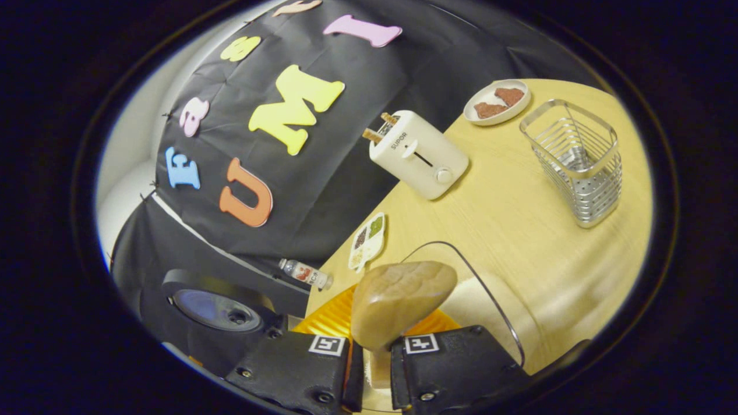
1. Is pixel (456, 88) further back in the scene than pixel (274, 103)?
No
2. Is pixel (323, 225) further back in the scene than pixel (380, 108)?
Yes
3. Find the distance between pixel (357, 96) and the camera.
21.8 in
4. How far off is pixel (347, 277) from whoever took this picture?
20.2 in
